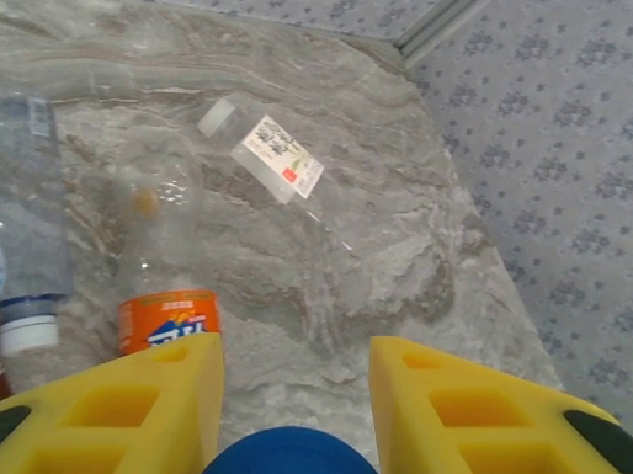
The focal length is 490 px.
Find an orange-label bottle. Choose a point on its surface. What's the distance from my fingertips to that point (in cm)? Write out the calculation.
Where the fingertips would meet: pixel (294, 361), depth ≈ 9.3 cm
Orange-label bottle: pixel (157, 319), depth ≈ 31.2 cm
Forward = object depth - fingertip depth = 31.2 - 9.3 = 21.9 cm
Right of the fingertips ≈ -8.6 cm
Down from the fingertips ≈ 5.6 cm
Straight-line distance = √(forward² + right² + down²) = √(21.9² + (-8.6)² + 5.6²) = 24.2 cm
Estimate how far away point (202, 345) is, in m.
0.083
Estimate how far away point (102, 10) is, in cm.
48.5
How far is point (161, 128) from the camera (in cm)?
46.2
